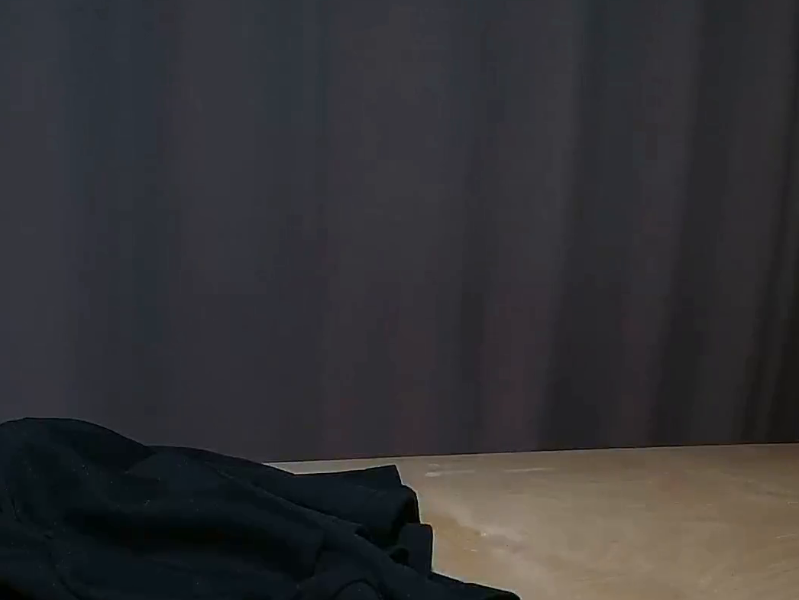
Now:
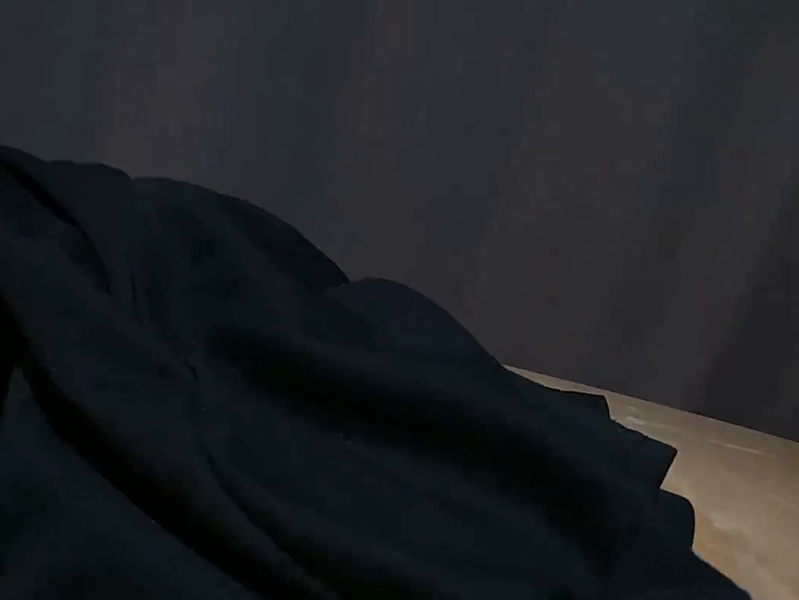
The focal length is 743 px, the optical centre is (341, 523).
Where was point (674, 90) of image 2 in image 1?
[446, 182]
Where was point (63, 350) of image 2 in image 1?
out of view
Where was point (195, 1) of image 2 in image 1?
[28, 220]
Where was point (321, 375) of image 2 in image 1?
[126, 520]
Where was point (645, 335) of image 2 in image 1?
[487, 387]
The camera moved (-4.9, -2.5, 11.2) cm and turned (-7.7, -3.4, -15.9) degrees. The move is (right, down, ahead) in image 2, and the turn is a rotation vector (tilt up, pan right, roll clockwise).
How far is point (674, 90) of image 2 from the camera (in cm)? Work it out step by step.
Same point in image 1: (446, 182)
Lens distortion: too large to triangulate
Depth ≈ 82.6 cm
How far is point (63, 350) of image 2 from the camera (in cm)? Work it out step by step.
Same point in image 1: out of view, so can't triangulate
Depth ≈ 13.8 cm
